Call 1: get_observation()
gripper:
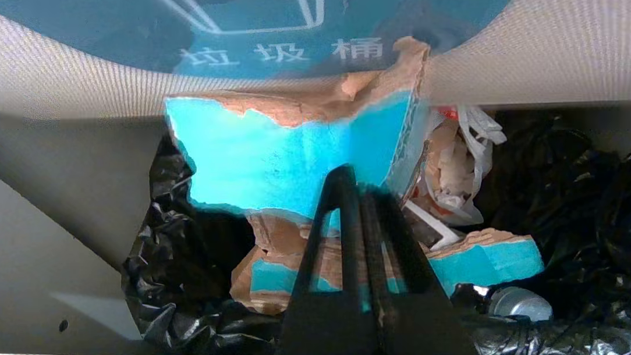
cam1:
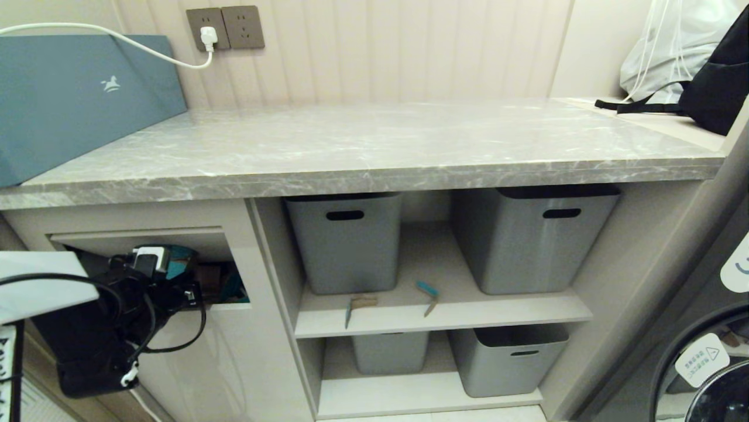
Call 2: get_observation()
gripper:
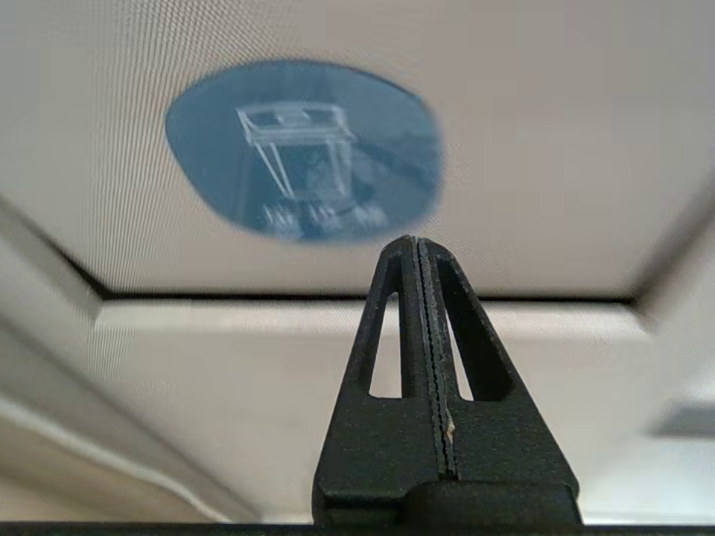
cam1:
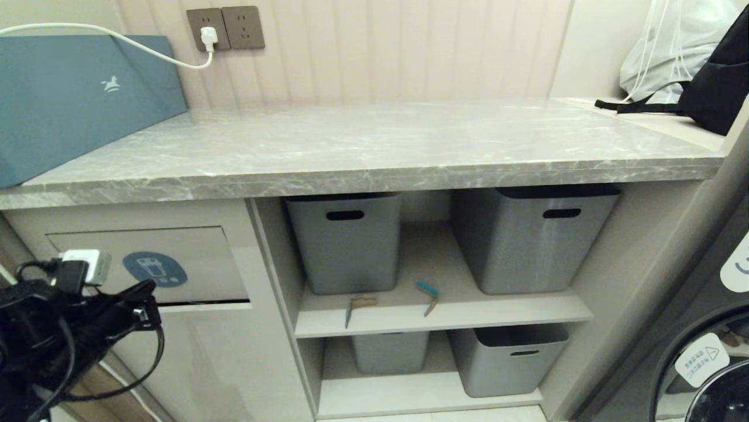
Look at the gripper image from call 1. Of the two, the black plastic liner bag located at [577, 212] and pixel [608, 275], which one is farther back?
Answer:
That would be the black plastic liner bag located at [577, 212].
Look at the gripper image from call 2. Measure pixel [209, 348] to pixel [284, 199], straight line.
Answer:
Roughly 13.3 centimetres in a straight line.
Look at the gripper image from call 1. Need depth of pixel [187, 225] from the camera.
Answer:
Somewhere near 23.9 centimetres.
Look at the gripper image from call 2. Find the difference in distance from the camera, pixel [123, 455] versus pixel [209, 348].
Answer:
Estimated 10.7 centimetres.
